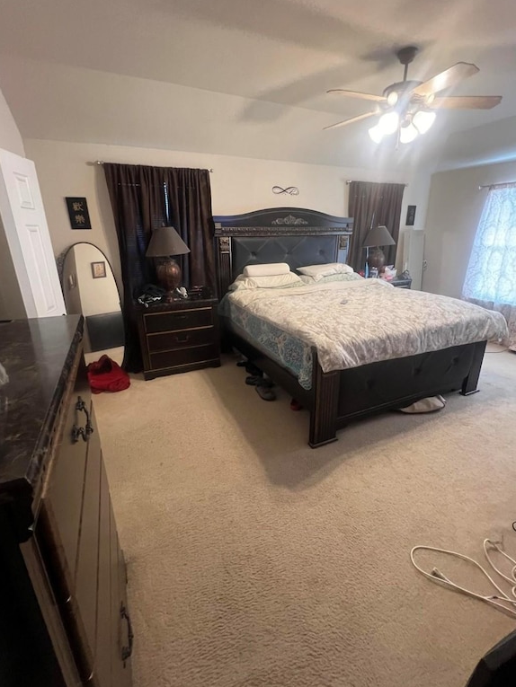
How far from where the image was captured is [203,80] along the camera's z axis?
2414 mm

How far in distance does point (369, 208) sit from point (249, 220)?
1833 mm

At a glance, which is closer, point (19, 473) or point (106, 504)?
point (19, 473)

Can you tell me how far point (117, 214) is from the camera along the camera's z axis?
3065mm

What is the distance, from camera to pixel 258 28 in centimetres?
185

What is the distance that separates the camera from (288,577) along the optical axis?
53.5 inches

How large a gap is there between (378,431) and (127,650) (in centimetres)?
185

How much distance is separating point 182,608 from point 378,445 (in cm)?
146

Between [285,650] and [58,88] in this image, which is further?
[58,88]

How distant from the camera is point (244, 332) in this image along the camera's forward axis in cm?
305

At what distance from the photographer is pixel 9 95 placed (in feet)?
7.71

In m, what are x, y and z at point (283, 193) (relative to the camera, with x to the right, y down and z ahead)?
(0.31, -1.81, 3.81)

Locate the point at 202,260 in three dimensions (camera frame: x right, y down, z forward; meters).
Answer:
(-0.61, -0.91, 3.48)

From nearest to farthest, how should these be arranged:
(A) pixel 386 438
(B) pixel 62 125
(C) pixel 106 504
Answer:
(C) pixel 106 504 < (A) pixel 386 438 < (B) pixel 62 125

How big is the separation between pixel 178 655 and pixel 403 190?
5.17 metres

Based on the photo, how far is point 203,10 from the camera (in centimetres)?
170

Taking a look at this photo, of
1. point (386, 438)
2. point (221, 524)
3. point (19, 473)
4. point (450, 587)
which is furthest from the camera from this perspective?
point (386, 438)

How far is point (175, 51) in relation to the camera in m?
2.05

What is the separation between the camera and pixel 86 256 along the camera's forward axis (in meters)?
3.09

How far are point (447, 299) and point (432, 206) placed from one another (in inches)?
104

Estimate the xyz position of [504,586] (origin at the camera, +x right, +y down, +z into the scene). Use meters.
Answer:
(1.02, 1.01, 1.33)

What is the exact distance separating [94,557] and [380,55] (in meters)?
3.09

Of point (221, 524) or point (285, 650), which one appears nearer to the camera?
point (285, 650)
